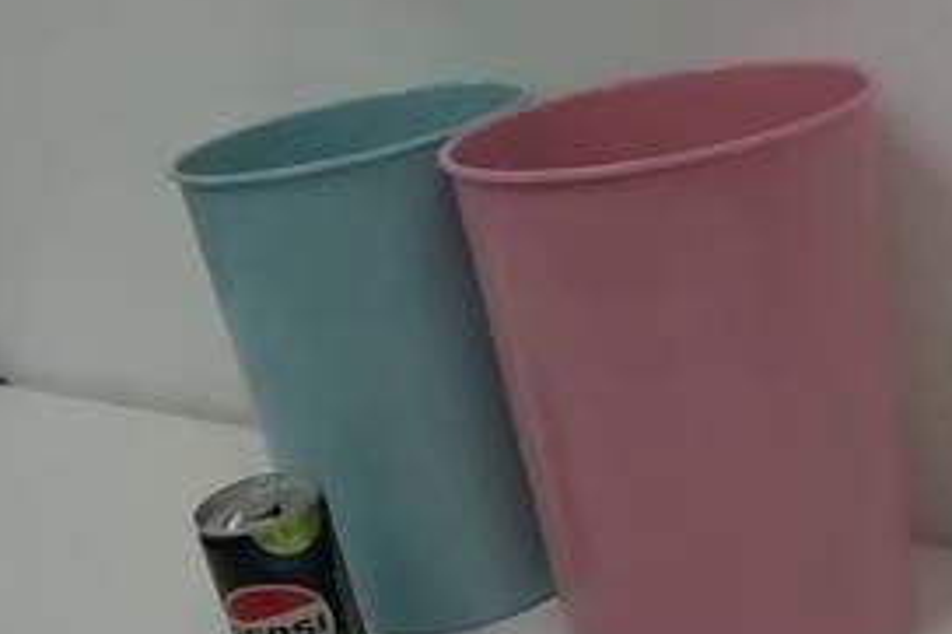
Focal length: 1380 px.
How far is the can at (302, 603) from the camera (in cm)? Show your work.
Physical span ≈ 5.0 cm
Edges: (232, 627), (352, 587)
Apparent span = √((352 - 232)² + (627 - 587)²) = 126 px
Distance = focal length · physical span / apparent span = 1380 · 5.0 / 126 = 54.8 cm
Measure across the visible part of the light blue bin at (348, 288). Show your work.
Physical span ≈ 26.3 cm
Edges: (340, 103), (445, 628)
Apparent span = √((445 - 340)² + (628 - 103)²) = 535 px
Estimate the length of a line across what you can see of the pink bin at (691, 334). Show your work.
Physical span ≈ 14.1 cm
Edges: (516, 409), (889, 378)
Apparent span = √((889 - 516)² + (409 - 378)²) = 374 px
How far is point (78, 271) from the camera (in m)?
0.981
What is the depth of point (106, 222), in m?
0.932
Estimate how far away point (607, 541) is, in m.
0.522
